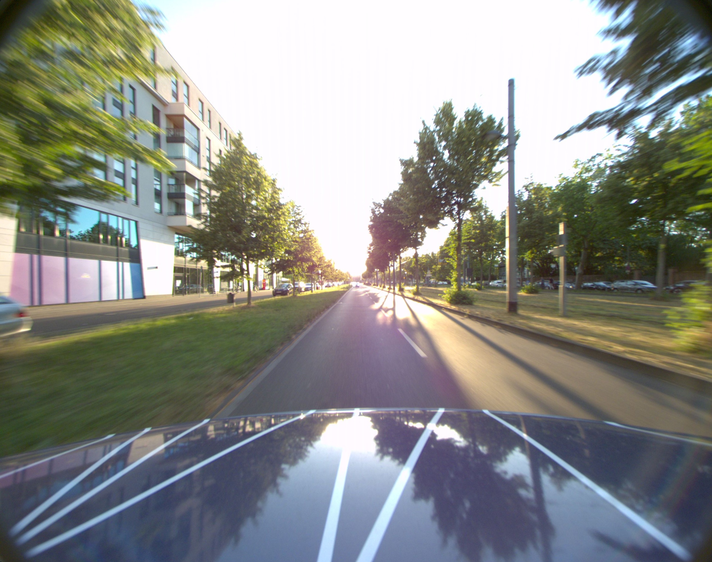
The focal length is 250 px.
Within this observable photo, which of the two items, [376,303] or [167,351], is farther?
[376,303]

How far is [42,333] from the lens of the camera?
27.5 ft

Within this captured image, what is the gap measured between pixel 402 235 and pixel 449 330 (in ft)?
49.9

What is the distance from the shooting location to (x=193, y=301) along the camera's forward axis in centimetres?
2176

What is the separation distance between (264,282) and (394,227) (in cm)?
3722

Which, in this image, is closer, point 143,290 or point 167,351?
point 167,351

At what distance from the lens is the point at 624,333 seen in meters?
6.59

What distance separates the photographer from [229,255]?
12716mm

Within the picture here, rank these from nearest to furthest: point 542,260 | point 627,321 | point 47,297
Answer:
1. point 627,321
2. point 47,297
3. point 542,260

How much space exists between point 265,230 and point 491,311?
1141 cm

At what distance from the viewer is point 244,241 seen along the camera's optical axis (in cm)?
1248

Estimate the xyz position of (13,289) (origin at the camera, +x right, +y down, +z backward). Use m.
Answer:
(-19.33, 0.33, -14.05)

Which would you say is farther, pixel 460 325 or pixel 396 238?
pixel 396 238

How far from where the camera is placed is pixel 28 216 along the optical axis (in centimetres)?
473

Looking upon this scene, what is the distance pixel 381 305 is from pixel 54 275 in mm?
21087

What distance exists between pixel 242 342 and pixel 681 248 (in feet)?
212

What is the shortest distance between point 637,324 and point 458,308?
5.97 metres

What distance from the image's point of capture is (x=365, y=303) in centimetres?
1908

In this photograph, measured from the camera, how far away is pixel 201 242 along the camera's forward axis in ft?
39.1

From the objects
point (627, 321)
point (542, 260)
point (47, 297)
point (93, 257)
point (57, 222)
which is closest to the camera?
point (57, 222)

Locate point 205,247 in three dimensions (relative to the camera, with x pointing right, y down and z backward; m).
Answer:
(-7.62, -1.82, -12.51)

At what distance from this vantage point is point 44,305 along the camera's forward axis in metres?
15.4

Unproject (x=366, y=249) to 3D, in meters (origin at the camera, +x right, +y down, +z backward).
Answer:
(1.54, -6.19, -44.47)
